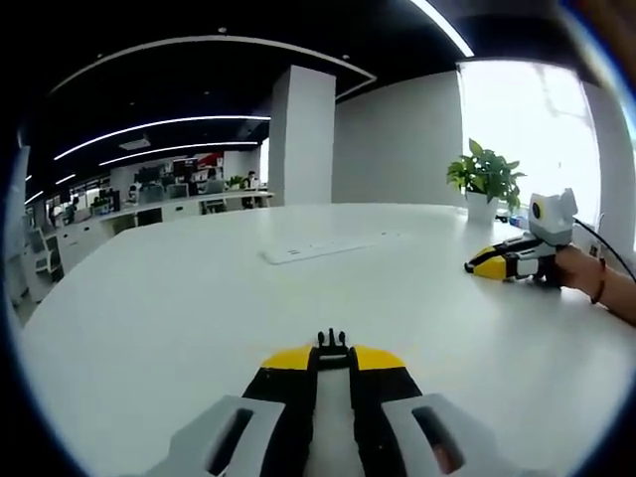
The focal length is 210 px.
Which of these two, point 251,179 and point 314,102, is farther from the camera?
point 251,179

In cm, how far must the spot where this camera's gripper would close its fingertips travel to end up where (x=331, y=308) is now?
5.6

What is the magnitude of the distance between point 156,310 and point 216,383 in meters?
0.114

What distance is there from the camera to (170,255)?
0.284 m

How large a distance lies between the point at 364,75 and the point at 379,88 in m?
0.324

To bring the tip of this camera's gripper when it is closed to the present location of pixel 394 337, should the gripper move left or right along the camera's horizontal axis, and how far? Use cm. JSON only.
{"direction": "right", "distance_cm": 5.2}

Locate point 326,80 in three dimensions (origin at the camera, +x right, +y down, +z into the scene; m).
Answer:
(-0.018, -2.222, 2.107)

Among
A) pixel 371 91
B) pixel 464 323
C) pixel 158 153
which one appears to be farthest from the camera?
pixel 158 153

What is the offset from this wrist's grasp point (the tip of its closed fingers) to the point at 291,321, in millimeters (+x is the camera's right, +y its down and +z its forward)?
(-26, 7, 36)

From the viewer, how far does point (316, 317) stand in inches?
6.58

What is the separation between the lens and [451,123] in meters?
1.774

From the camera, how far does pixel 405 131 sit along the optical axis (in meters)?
2.280

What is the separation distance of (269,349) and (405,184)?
9.024ft

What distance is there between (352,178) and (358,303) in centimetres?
331.9

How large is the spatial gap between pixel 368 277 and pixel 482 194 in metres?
0.786

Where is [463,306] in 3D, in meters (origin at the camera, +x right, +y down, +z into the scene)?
(0.136, 0.056, 0.174)

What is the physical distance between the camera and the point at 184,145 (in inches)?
158.31

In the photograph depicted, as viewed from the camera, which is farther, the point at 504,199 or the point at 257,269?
the point at 504,199

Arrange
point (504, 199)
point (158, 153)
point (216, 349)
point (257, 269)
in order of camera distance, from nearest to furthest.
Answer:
point (216, 349) < point (257, 269) < point (504, 199) < point (158, 153)

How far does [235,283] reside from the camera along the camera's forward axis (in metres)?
0.214

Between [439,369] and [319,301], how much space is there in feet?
0.393

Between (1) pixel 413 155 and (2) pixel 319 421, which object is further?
(1) pixel 413 155

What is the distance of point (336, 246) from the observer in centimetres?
34.5

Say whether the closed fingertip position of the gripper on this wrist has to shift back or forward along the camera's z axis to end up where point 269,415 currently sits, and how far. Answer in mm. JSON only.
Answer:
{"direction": "back", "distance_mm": 77}

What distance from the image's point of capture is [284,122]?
2.165m

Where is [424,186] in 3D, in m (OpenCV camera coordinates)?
(1.175, -0.773, 2.279)

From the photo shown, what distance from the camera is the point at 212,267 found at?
9.79 inches
